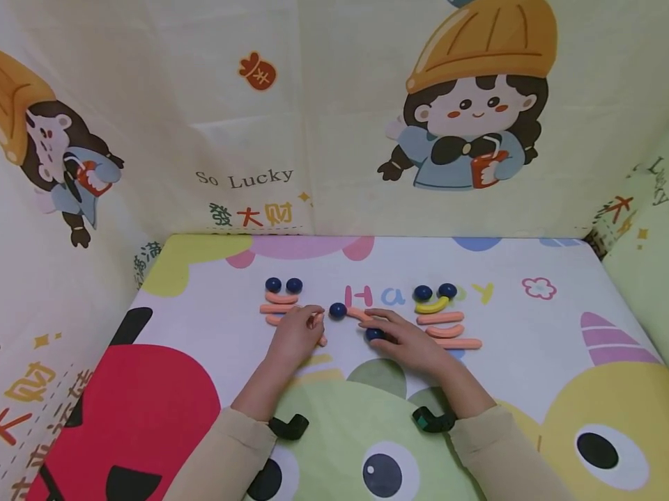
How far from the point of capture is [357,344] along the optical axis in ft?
1.967

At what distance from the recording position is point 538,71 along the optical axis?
508mm

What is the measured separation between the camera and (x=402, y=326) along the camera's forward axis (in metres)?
0.548

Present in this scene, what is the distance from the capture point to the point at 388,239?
2.566 ft

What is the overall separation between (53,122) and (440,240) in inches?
32.43

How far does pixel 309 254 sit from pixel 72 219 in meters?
0.461

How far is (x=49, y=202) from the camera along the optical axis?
1.636 ft

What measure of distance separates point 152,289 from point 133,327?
0.099 meters

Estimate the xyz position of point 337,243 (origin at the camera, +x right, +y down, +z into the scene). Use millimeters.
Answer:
(6, -19, 776)

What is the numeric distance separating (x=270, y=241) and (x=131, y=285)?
0.359 meters

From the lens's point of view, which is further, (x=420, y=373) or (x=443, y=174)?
(x=443, y=174)

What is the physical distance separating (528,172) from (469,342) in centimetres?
37.8

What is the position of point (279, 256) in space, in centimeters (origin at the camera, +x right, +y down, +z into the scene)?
(-13.0, 1.5, 75.2)

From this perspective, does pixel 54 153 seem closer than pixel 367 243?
Yes

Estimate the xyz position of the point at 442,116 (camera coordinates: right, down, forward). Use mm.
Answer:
(184, -256, 563)

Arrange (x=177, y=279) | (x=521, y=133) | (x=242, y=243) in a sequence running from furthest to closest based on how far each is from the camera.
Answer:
(x=242, y=243), (x=177, y=279), (x=521, y=133)

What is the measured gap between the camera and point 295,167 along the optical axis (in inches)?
25.62

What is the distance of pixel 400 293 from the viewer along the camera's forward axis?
670mm

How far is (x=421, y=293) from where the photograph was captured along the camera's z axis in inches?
25.60

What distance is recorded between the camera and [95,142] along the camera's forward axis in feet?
2.059

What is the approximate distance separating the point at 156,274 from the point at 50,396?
303mm

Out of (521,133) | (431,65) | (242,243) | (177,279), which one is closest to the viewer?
(431,65)

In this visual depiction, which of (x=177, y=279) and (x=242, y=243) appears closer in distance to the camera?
(x=177, y=279)
